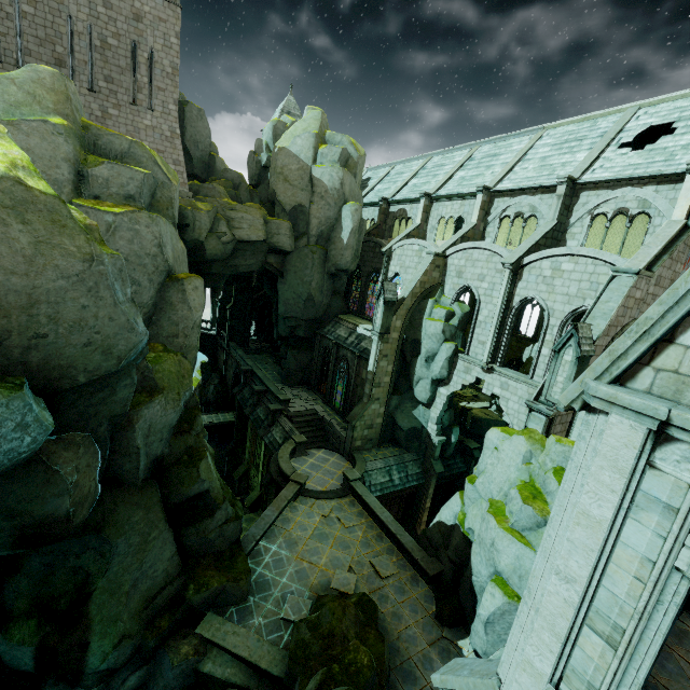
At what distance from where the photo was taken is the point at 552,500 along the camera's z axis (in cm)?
1220

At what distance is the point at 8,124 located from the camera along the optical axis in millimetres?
12078

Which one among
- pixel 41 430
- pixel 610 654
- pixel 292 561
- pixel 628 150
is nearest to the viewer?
pixel 610 654

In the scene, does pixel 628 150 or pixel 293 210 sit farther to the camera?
pixel 293 210

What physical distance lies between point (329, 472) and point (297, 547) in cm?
676

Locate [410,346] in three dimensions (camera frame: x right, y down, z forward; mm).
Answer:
(4738, 117, 25062)

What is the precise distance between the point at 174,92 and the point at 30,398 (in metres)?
24.9

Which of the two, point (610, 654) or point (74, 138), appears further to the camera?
point (74, 138)

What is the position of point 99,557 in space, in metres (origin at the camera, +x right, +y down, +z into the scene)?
(-8.10, 7.03, 11.39)

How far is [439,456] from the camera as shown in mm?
26625

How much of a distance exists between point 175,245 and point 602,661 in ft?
62.6

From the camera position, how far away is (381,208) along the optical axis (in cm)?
3484

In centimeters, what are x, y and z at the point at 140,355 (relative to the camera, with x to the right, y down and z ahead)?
(-621, 31, 1048)

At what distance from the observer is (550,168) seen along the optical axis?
2300 centimetres

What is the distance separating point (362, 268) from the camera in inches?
1303

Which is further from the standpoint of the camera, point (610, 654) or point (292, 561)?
point (292, 561)

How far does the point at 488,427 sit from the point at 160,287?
28820 mm

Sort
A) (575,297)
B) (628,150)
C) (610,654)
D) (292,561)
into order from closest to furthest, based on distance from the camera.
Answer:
(610,654) < (292,561) < (575,297) < (628,150)

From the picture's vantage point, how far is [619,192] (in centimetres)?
1878

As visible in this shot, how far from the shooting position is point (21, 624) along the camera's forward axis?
33.8 feet

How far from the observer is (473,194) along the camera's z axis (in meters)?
26.2

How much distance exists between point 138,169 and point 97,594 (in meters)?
15.9

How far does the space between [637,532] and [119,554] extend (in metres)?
14.2
